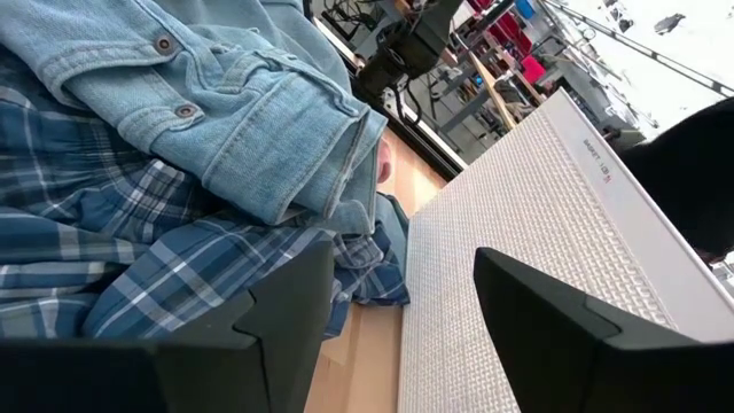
- Using the camera on the wrist, should the hand be nudged up or down to point right at the denim shirt at (208, 102)?
- I'd say up.
- If I wanted my jaws lined up with the denim shirt at (208, 102), how far would I slide sideways, in millimetres?
- Probably 84 mm to the left.
- In the approach direction, what's the distance between the fingertips and the denim shirt at (208, 102), in millimetres?
- Approx. 80 mm.
